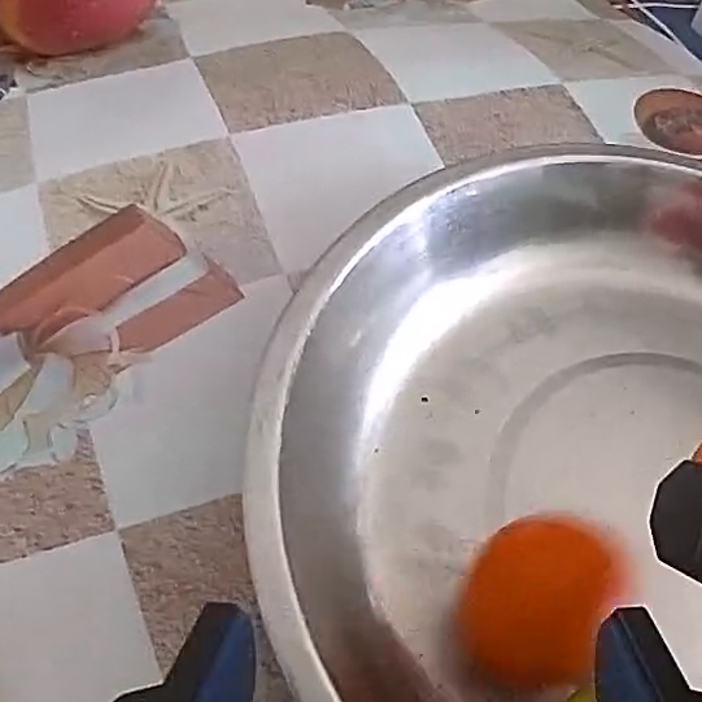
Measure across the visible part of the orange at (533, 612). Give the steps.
True size ≈ 4.0 cm
Edge pixels: (504, 682), (574, 517)
Apparent size = √((574 − 504)² + (682 − 517)²) = 179 px
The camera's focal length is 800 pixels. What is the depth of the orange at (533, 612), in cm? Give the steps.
Depth = focal length × true size / apparent size = 800 × 4.0 / 179 = 17.9 cm
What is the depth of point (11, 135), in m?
0.247
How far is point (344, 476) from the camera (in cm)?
19.5
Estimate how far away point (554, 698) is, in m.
0.181
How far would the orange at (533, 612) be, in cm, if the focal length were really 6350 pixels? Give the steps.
Depth = focal length × true size / apparent size = 6350 × 4.0 / 179 = 141.9 cm
